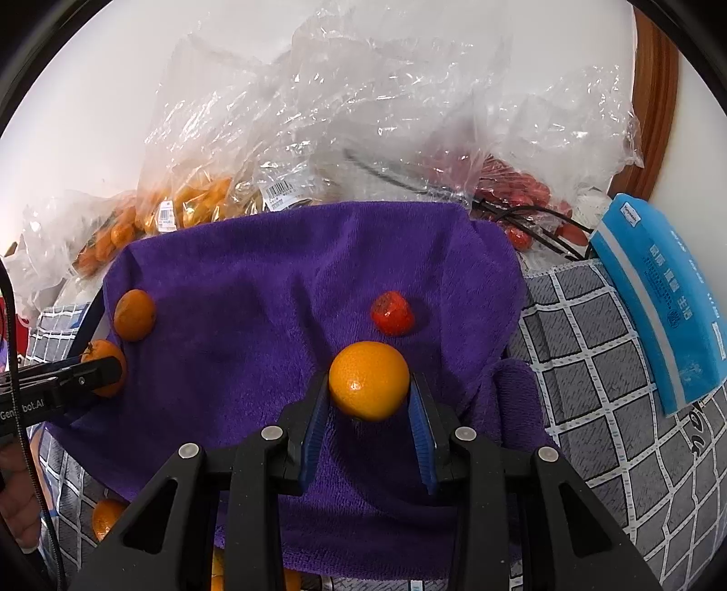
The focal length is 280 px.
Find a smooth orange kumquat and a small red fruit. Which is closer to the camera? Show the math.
Smooth orange kumquat: pixel (369, 380), depth ≈ 10.2 cm
Small red fruit: pixel (392, 314), depth ≈ 14.5 cm
Depths: 10.2 < 14.5
Closer: smooth orange kumquat
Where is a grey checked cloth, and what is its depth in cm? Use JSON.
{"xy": [591, 364], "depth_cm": 12.9}
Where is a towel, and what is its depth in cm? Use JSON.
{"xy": [273, 282], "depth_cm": 18.6}
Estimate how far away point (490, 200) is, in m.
0.20
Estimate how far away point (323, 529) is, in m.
0.10
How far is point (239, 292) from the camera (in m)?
0.19
